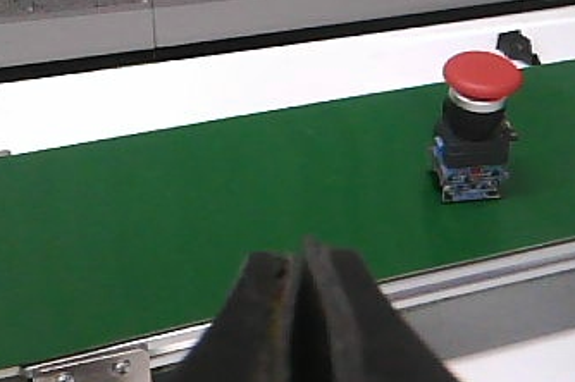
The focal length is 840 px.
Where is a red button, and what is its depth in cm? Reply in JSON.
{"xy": [479, 74], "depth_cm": 41.5}
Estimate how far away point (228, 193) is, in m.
0.454
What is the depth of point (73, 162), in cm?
47.4
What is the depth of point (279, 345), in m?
0.091
